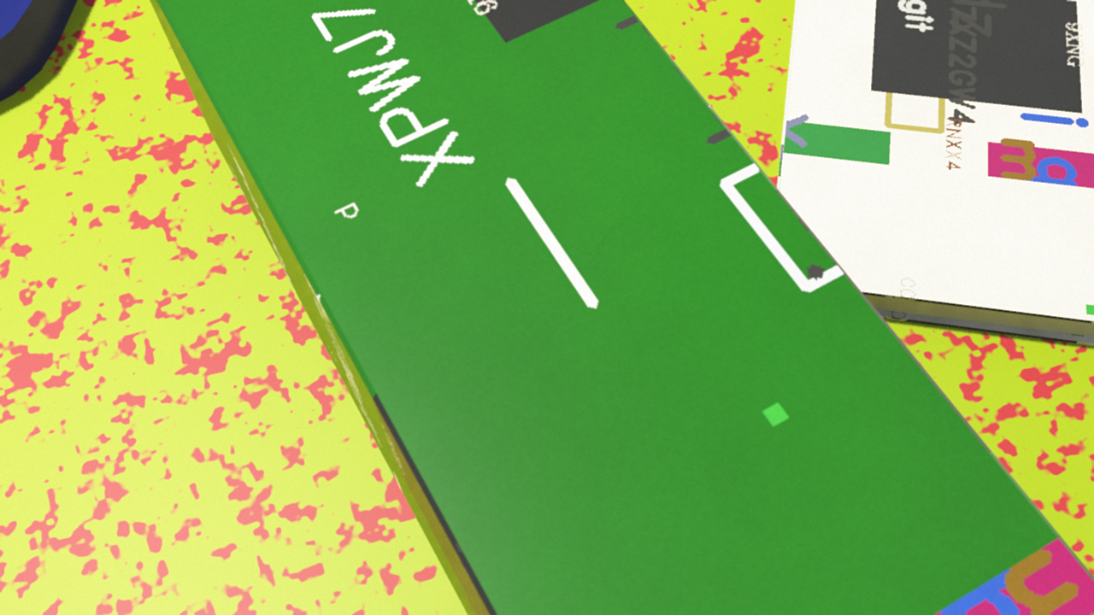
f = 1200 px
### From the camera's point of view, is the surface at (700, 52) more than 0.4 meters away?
Nope

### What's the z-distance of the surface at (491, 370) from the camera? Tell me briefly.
It's about 0.169 meters away.

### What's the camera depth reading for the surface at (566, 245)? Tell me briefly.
It's roughly 0.178 meters from the lens.

